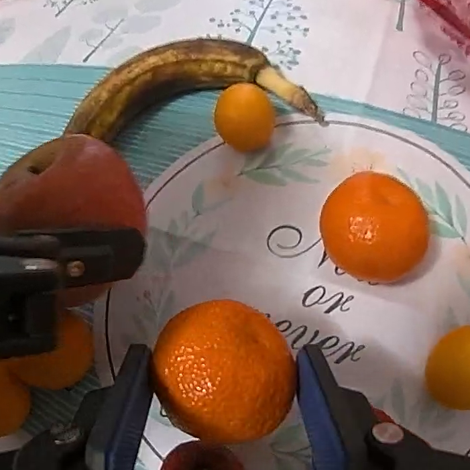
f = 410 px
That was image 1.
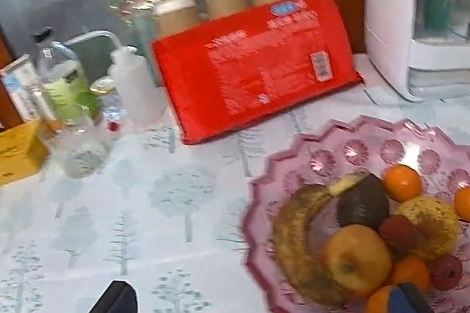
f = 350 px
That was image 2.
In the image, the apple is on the right.
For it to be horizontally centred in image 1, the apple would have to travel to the right.
